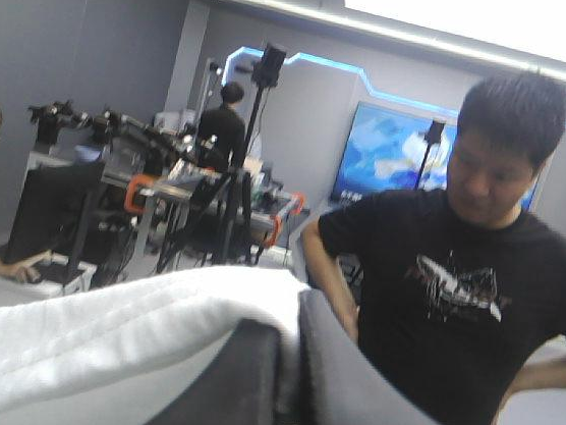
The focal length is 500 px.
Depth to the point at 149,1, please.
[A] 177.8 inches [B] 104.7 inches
[A]
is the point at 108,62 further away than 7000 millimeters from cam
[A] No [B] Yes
[A]
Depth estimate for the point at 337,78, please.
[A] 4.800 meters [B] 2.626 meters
[A]
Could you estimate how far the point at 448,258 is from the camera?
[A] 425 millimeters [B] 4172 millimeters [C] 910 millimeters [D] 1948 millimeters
[C]
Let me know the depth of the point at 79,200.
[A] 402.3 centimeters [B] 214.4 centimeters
[B]
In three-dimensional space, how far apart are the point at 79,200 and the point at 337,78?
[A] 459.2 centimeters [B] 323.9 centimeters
[B]
